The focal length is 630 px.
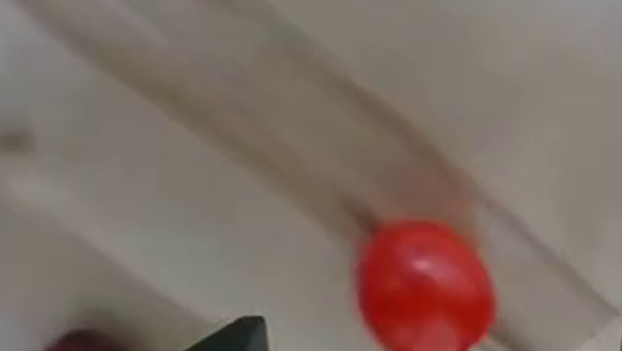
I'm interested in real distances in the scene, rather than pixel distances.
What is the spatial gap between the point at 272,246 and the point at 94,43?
1.83 inches

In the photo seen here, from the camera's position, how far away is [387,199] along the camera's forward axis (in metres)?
0.117

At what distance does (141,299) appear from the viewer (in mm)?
133

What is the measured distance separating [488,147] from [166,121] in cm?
5.7

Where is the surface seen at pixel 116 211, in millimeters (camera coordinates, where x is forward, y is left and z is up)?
(127, 36, -7)

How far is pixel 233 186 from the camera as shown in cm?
12.1

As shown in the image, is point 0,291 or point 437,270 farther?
point 0,291

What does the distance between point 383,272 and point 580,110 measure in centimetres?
4.4

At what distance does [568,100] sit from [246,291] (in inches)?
2.81

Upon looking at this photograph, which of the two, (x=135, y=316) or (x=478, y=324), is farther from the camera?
(x=135, y=316)

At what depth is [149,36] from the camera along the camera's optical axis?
4.46 inches

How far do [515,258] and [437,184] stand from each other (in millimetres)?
22

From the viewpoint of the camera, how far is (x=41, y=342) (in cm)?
14.1

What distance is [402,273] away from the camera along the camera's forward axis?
10.5cm

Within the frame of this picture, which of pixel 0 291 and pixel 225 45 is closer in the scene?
pixel 225 45

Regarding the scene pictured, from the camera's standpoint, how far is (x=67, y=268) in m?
0.133

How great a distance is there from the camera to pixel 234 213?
0.403 ft

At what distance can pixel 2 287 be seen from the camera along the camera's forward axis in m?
0.137

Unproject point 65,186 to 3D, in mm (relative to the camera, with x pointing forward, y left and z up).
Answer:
(126, 45, -2)

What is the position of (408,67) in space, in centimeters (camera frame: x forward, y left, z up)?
(10.8, -1.7, 1.8)

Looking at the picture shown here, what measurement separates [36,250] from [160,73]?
0.046 metres
